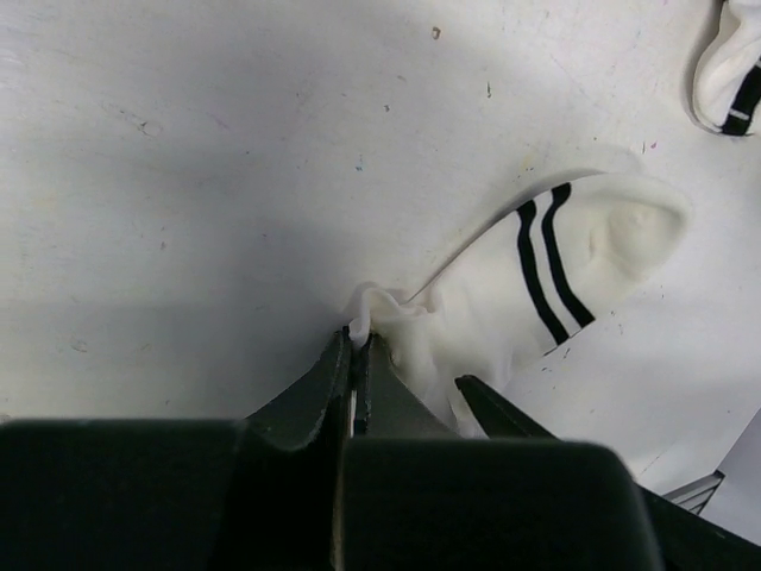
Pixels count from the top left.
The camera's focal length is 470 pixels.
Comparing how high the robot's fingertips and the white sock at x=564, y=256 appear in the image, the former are lower.
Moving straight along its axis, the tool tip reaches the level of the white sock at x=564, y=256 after 0.046 m.
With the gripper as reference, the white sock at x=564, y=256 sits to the right.
